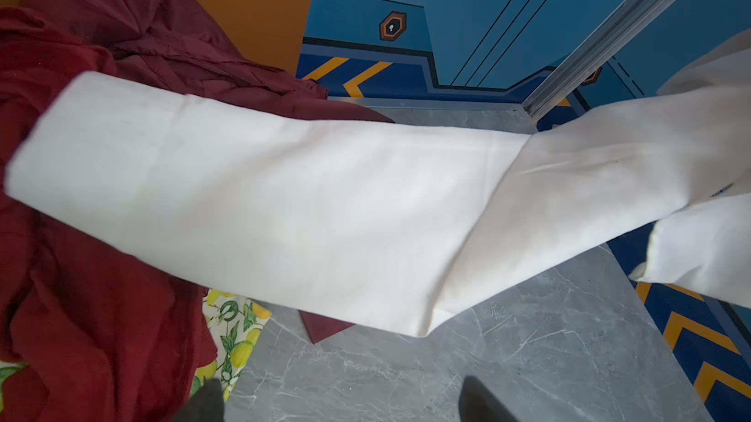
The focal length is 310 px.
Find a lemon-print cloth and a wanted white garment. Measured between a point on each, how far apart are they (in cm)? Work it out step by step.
Lemon-print cloth: at (237, 319), depth ≈ 31.0 cm
Wanted white garment: at (377, 225), depth ≈ 19.3 cm
Offset in the image plane ≈ 15.7 cm
Depth offset = 31.0 - 19.3 = 11.7 cm
Straight-line distance = √(offset in the image plane² + depth offset²) = √(15.7² + 11.7²) = 19.6 cm
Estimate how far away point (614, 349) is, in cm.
48.3
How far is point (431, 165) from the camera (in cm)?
20.3
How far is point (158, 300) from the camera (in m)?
0.203
